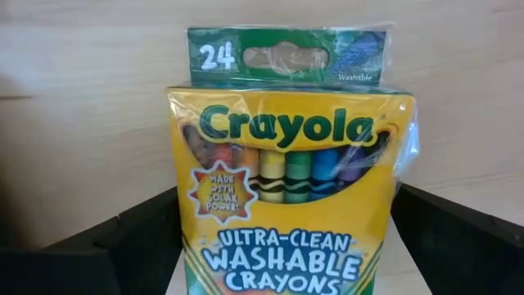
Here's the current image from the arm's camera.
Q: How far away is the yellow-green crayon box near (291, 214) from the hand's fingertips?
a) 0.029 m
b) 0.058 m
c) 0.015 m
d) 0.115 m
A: a
